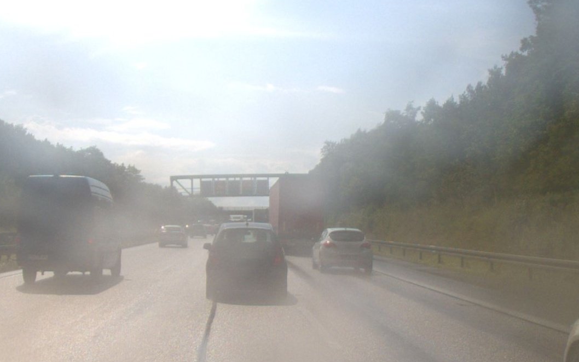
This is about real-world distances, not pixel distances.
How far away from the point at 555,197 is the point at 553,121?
18.5 feet

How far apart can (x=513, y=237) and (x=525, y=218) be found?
65.6 inches

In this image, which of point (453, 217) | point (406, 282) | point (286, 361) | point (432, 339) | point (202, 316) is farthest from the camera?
point (453, 217)

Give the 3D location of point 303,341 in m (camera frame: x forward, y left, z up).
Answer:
(11.74, -0.18, -2.04)

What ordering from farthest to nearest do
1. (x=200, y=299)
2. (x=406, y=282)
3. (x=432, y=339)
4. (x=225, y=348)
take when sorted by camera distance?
1. (x=406, y=282)
2. (x=200, y=299)
3. (x=432, y=339)
4. (x=225, y=348)

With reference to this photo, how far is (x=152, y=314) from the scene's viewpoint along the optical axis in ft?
50.0

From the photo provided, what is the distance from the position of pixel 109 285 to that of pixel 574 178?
2456cm

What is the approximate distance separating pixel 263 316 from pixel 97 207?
872cm

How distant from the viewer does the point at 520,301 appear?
61.4 ft

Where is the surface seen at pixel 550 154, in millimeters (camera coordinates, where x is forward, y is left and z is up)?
(39638, -11519, 1096)

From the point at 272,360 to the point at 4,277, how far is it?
1624 centimetres

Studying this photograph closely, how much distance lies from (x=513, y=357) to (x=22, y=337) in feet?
21.0

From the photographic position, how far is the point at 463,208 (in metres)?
54.9

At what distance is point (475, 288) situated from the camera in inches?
886

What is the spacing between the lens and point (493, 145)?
59676mm

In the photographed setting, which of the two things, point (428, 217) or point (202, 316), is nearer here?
point (202, 316)

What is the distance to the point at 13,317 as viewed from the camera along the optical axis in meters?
14.4

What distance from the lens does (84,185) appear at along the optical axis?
2114 cm

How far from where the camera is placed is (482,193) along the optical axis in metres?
55.1

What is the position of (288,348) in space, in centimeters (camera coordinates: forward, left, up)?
(1095, 1, -198)

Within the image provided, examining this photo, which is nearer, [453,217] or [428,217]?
[453,217]

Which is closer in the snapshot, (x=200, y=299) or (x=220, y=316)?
(x=220, y=316)

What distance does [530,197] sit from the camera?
4050 cm
